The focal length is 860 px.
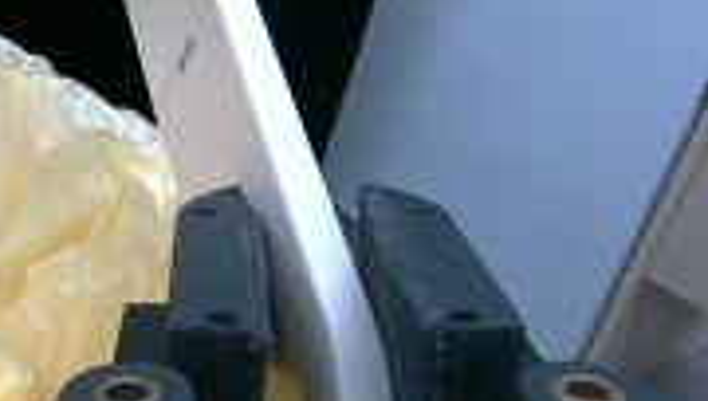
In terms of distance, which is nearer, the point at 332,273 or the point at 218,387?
the point at 218,387

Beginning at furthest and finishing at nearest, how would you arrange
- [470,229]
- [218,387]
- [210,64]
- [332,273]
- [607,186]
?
[470,229]
[607,186]
[210,64]
[332,273]
[218,387]

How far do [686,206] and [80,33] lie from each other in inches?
43.93

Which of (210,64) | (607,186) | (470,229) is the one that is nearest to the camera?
(210,64)

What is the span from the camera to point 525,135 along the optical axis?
5.376ft

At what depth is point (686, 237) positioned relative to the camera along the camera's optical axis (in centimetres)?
149.4

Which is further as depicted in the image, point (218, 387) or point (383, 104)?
point (383, 104)

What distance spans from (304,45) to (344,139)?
0.378 m

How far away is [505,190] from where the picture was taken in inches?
66.47

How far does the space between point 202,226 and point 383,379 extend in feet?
0.094

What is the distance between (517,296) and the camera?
1703mm

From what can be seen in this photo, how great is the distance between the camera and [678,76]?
1434mm

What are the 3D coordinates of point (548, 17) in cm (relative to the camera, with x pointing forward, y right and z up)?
(157.1, 33.6, 32.3)

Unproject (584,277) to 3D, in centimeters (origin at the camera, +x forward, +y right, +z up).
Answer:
(160.1, 40.3, -13.8)

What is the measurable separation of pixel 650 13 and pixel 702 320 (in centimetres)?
75.4

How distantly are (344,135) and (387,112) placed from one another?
0.466ft

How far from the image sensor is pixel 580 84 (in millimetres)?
1550

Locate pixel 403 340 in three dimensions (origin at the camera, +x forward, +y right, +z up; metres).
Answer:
(0.086, 0.005, -0.014)

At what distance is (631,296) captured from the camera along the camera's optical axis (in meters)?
1.567

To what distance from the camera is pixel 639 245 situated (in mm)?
1537

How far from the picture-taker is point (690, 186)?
58.09 inches

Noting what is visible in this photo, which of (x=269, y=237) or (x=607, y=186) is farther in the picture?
(x=607, y=186)

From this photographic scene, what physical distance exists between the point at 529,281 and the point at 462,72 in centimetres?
42.3
